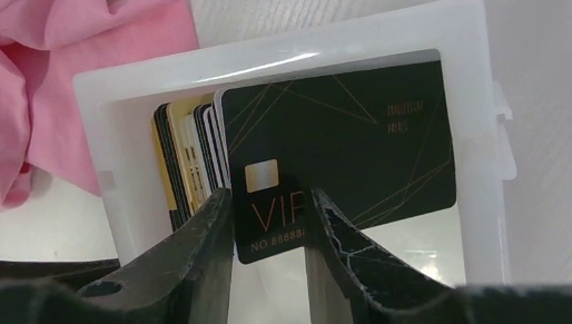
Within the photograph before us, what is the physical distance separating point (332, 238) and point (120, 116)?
0.299 feet

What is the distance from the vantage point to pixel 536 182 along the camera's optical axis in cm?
18.5

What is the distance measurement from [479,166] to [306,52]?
0.194 ft

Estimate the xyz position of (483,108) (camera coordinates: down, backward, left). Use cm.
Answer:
(-1.5, -13.1, -5.4)

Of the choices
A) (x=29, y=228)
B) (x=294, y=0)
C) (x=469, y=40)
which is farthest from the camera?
(x=29, y=228)

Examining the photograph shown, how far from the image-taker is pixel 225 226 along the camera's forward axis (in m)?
0.124

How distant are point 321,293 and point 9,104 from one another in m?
0.216

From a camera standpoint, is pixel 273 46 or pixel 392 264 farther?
pixel 273 46

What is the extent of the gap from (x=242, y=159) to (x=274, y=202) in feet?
0.056

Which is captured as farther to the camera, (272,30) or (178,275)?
(272,30)

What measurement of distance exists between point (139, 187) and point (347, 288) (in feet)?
0.349

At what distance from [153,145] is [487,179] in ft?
0.352

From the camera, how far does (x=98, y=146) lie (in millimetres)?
157

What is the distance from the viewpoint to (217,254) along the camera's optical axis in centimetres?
10.8

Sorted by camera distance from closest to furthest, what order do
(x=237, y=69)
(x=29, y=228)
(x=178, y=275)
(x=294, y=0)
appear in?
(x=178, y=275), (x=237, y=69), (x=294, y=0), (x=29, y=228)

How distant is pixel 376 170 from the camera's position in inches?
6.33

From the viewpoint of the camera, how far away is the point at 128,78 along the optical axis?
6.01 inches

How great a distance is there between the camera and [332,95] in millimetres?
151

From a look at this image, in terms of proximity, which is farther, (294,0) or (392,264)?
(294,0)

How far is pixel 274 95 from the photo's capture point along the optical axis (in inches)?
5.81

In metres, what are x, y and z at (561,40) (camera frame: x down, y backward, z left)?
(-0.043, -0.168, -0.096)

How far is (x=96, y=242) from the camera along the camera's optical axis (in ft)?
0.899

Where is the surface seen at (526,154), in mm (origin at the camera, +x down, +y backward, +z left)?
(-3, -183, -91)
